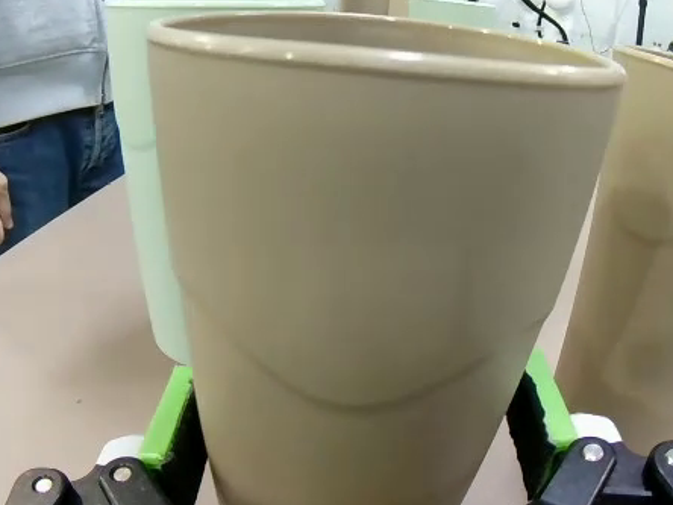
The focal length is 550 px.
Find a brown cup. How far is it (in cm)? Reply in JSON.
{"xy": [376, 258], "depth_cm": 6.3}
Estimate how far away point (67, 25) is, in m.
0.596
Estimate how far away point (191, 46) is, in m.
0.060
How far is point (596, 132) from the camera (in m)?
0.062
